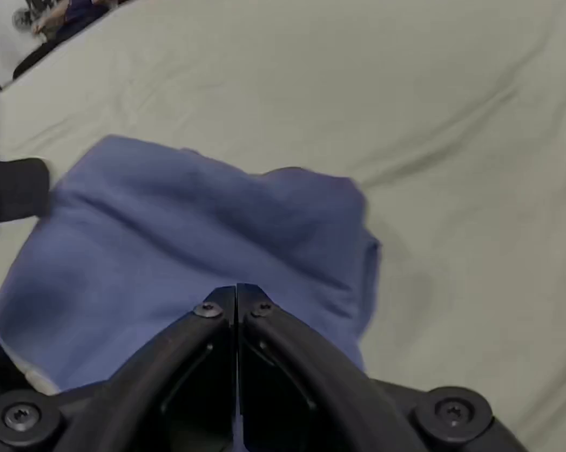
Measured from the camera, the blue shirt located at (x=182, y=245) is 147 millimeters away.
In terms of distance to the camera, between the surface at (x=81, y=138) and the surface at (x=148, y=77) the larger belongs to the surface at (x=148, y=77).
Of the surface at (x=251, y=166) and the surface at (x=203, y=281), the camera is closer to the surface at (x=203, y=281).
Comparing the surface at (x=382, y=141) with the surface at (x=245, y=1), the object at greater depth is the surface at (x=245, y=1).
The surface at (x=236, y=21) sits 433 millimeters from the camera.
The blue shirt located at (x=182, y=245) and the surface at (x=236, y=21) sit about 454 millimeters from each other.
